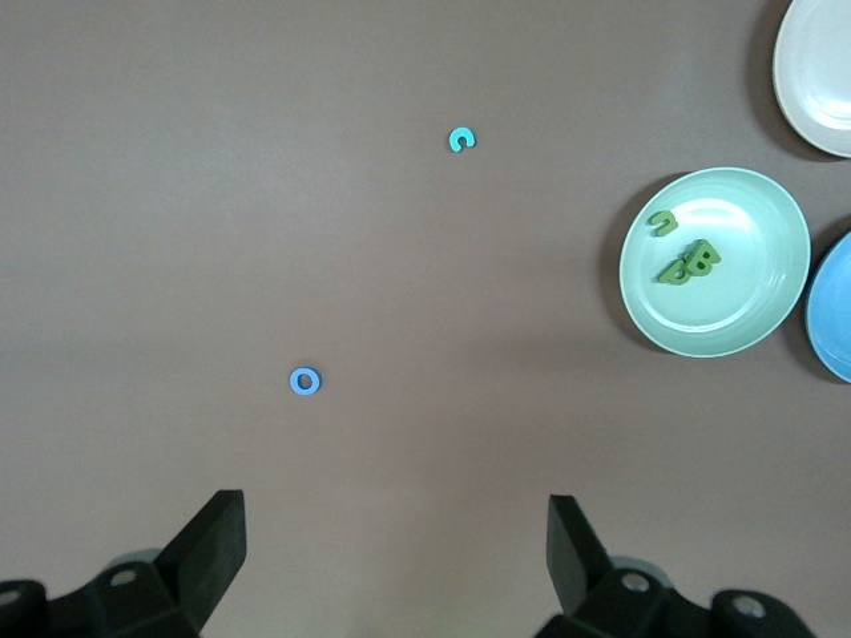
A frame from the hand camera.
Let's figure out how wide the green plate is. Use inches. Format: JSON
Answer:
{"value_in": 7.7}
